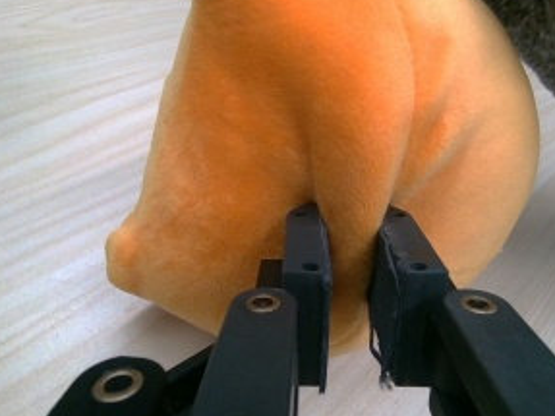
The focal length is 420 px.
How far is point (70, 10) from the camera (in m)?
0.24
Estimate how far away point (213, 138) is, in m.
0.10
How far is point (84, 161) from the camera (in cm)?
18.4
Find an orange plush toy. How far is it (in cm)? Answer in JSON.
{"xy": [347, 103], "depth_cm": 8.6}
